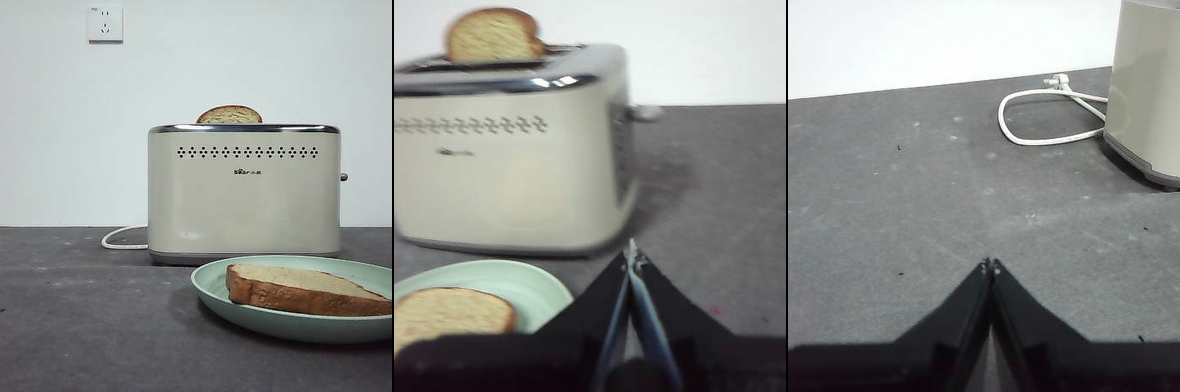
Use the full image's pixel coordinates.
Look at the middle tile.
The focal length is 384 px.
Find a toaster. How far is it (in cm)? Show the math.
Position in the image: (497, 171)
Edge pixels: (500, 61), (517, 253)
Span in the image = sqrt((517 - 500)^2 + (253 - 61)^2) = 193 px
Real span: about 18.0 cm
Distance from the camera = focal length * real span / span in the image = 384 * 18.0 / 193 = 35.8 cm
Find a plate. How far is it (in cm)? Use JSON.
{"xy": [535, 290], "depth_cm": 32.8}
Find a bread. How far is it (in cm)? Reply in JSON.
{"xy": [429, 319], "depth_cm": 29.4}
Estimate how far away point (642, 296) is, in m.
0.099
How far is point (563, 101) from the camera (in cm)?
29.4
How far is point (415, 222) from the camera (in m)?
0.387
